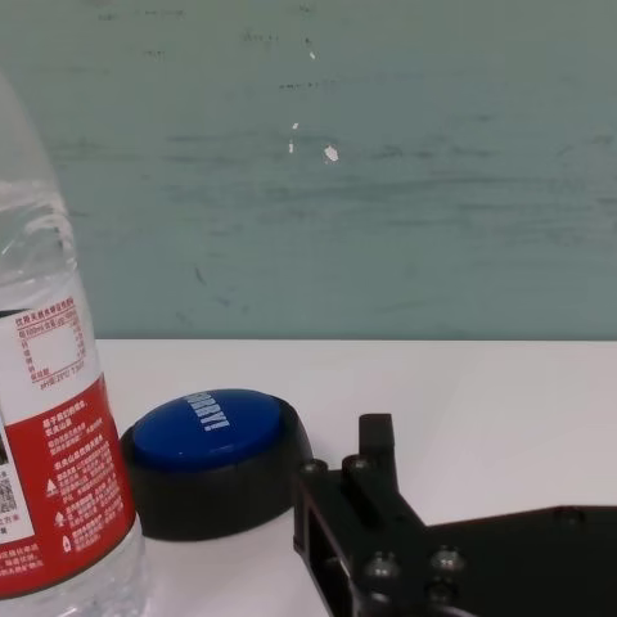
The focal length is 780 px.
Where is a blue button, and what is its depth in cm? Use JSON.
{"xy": [214, 429], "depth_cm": 32.3}
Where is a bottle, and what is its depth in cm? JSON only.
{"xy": [36, 530], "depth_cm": 22.7}
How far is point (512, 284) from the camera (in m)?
0.482
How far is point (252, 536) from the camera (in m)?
0.317
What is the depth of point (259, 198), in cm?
50.8
